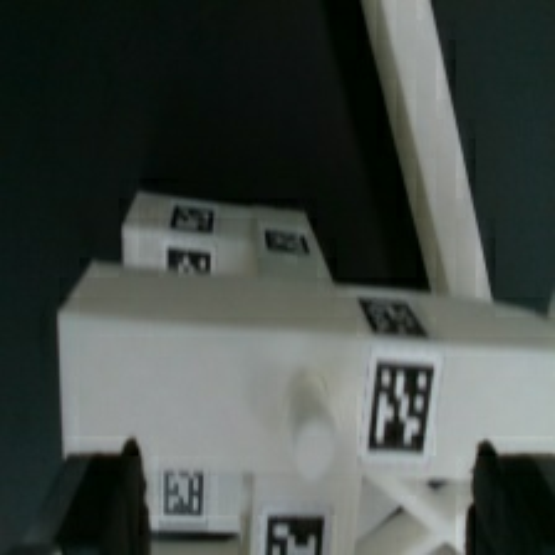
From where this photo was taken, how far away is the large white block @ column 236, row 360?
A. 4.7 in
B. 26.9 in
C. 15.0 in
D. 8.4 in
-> A.
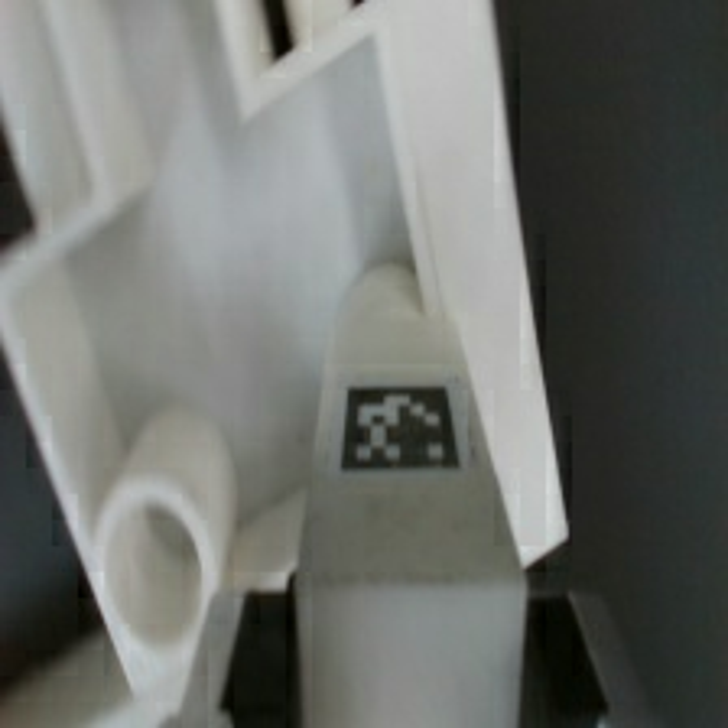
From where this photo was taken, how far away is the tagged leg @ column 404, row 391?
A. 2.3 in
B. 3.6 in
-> B.
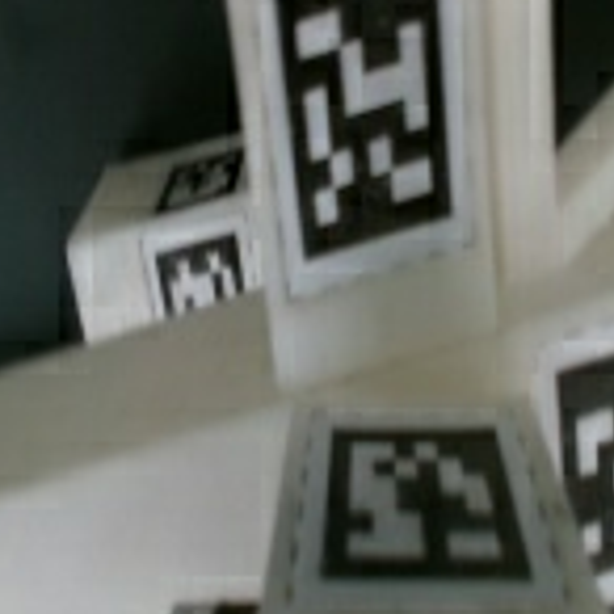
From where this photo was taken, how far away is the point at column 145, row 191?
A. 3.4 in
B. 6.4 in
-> B.
